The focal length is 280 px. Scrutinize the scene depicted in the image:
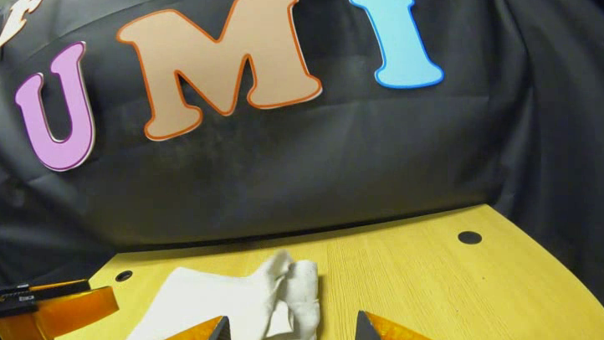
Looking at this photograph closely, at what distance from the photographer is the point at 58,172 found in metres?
0.46

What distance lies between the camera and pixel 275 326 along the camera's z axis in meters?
0.28

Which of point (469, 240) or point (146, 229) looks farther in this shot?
point (146, 229)

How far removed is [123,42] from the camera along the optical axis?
0.41 meters

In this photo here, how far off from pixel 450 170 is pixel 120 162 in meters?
0.75

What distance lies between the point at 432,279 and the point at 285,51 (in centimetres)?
55.2

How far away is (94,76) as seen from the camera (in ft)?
1.39

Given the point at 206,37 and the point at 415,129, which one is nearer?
the point at 206,37

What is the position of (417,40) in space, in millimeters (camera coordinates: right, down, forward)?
(257, -337, 502)

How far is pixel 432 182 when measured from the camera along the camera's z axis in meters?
0.58

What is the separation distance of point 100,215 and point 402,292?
71.4 cm

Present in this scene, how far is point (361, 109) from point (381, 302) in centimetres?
41.2

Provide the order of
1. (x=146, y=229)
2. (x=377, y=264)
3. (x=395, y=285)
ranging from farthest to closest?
(x=146, y=229) → (x=377, y=264) → (x=395, y=285)

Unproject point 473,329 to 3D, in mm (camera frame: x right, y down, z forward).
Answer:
(261, 249, 271)

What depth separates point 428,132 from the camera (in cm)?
54.4

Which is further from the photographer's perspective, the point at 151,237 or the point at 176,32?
the point at 151,237

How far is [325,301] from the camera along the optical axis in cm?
40.9

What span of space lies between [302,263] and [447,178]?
16.05 inches

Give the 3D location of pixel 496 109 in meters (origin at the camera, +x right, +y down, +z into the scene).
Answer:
(0.488, -0.196, 0.540)

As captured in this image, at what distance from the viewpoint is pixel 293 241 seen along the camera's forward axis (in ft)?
2.06

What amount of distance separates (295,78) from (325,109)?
0.295 feet

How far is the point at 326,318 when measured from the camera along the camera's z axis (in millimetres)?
367

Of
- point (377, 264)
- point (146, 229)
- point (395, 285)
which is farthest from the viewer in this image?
point (146, 229)
